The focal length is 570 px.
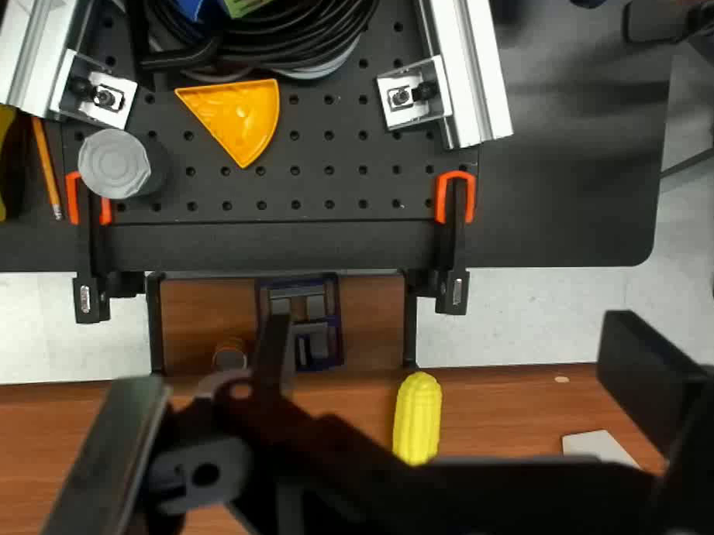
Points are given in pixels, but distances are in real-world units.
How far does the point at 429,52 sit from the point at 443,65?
20mm

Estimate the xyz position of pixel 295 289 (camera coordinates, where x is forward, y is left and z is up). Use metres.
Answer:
(1.082, 0.117, -0.042)

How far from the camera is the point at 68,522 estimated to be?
80 millimetres

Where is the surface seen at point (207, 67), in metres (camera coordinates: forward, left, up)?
(0.399, 0.105, 0.140)

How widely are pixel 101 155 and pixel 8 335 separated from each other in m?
0.953

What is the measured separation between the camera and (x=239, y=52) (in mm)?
391

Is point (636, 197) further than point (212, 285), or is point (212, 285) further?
point (212, 285)

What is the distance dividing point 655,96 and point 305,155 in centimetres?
27.5

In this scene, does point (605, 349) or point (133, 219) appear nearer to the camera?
point (605, 349)

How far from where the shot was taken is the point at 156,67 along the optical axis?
0.382 metres

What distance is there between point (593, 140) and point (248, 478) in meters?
0.417

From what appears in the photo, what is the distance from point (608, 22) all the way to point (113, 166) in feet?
1.214

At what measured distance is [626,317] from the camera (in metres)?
0.152

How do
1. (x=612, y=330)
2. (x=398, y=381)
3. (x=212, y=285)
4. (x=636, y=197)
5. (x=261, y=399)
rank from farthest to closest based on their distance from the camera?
(x=212, y=285) → (x=636, y=197) → (x=398, y=381) → (x=612, y=330) → (x=261, y=399)

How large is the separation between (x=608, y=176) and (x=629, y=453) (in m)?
0.220

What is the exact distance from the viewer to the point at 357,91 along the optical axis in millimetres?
419

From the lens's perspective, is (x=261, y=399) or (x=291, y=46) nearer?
(x=261, y=399)

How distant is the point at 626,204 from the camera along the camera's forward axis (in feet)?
1.507

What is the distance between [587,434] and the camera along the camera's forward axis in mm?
440

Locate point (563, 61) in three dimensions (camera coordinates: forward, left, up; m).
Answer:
(0.436, -0.157, 0.157)

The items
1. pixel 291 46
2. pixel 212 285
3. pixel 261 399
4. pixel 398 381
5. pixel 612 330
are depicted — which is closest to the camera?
pixel 261 399

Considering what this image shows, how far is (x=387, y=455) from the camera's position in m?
0.089

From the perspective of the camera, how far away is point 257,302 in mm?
1104
